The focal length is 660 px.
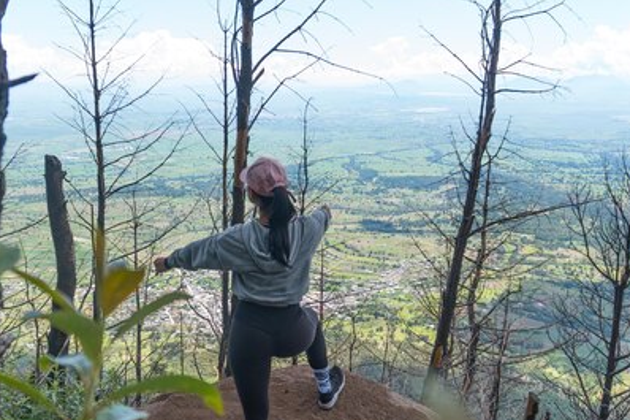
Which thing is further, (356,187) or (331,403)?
(356,187)

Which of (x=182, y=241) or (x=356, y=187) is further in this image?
(x=356, y=187)

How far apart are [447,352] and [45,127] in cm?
5178

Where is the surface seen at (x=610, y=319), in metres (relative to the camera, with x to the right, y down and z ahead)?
(5.41, 2.02, 12.56)

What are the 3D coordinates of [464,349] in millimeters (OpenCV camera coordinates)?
(2213, 2079, 9955)

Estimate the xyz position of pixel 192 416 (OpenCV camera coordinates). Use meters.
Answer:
(-0.90, 1.52, 4.75)

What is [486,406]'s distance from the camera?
8535mm

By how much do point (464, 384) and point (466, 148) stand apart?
3.20m

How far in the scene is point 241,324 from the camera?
11.3ft

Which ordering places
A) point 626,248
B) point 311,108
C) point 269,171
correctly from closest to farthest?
point 269,171
point 311,108
point 626,248

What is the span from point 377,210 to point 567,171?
41.0 ft

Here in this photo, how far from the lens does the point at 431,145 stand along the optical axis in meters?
53.7

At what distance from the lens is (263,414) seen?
11.6 ft

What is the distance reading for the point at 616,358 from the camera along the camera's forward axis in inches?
460

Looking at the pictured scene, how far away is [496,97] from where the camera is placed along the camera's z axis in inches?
290

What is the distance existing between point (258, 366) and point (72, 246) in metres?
4.10

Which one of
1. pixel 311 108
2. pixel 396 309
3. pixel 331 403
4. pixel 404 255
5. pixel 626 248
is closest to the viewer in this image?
pixel 331 403

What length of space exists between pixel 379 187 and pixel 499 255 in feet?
126

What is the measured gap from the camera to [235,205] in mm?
6440

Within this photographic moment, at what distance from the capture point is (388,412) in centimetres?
486

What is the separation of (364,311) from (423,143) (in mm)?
35680

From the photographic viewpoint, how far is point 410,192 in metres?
51.5

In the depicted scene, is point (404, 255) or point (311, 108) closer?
point (311, 108)
